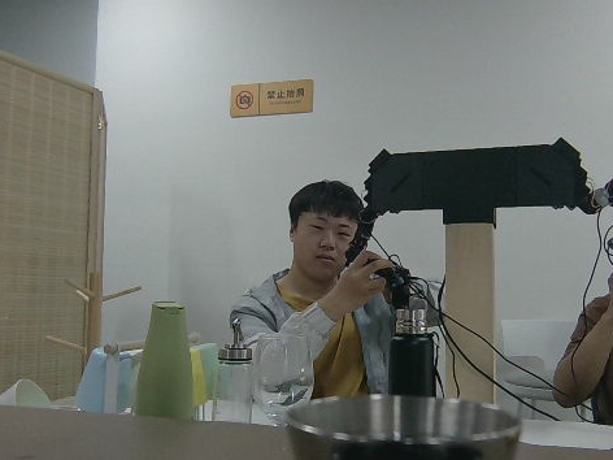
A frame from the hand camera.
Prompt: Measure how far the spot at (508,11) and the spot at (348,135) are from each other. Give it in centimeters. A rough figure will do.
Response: 85cm

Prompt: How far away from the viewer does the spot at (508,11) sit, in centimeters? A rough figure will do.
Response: 254cm

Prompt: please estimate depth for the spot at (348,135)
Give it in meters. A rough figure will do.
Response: 2.69m

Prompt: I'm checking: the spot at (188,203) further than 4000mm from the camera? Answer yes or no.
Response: No

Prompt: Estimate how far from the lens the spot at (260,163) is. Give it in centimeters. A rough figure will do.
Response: 281cm

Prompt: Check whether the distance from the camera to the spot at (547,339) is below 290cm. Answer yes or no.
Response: Yes

